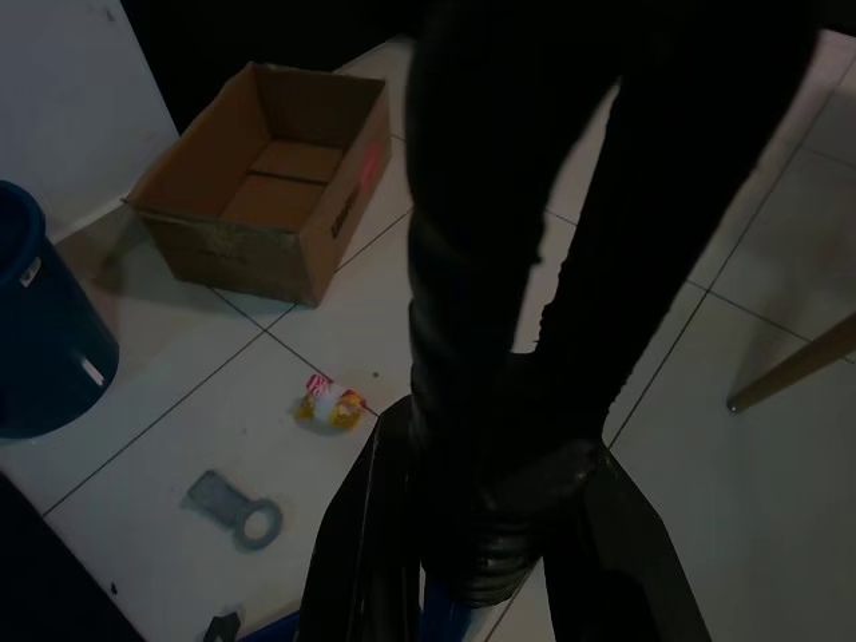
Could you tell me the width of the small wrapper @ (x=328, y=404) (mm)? Approximately 60mm.
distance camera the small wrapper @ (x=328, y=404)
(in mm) 793mm from the camera.
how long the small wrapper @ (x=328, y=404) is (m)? Best guess, 0.088m.
